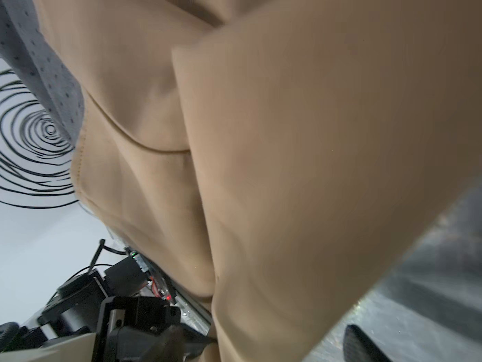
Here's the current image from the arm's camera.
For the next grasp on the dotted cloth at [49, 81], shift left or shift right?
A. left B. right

A

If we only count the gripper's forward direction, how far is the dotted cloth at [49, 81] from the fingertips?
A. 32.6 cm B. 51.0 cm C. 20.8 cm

C

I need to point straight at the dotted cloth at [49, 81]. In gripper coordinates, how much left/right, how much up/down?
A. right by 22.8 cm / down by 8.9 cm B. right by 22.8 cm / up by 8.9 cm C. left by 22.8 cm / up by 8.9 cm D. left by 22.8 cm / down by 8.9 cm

C

